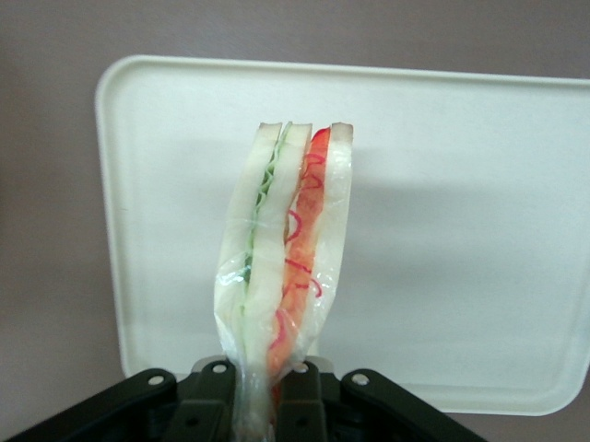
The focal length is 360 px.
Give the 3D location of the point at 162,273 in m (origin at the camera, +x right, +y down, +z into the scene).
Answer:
(-0.105, 0.038, 0.279)

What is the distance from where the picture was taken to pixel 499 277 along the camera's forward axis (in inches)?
10.91

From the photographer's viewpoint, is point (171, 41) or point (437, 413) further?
point (171, 41)

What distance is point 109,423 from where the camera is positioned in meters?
0.09

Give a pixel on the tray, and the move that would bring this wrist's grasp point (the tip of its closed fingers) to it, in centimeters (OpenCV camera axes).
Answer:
(461,231), offset (13.5, -4.8, 10.4)

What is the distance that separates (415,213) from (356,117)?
0.08m

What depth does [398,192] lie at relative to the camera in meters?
0.26

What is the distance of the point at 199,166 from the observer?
0.26 m

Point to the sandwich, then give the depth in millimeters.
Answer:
(287,259), 124 millimeters

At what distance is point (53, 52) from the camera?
0.778ft

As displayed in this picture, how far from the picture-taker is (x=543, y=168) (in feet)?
0.83

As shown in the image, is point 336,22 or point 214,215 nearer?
point 336,22

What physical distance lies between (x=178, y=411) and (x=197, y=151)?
19.6 cm

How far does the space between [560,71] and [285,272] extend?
0.798 ft

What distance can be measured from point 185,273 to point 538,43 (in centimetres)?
29.4

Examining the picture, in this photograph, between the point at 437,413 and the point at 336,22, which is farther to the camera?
the point at 336,22

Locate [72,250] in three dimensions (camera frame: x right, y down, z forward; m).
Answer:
(-0.175, 0.020, 0.276)

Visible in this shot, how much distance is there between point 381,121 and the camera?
0.25 m

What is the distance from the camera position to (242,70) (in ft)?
0.78
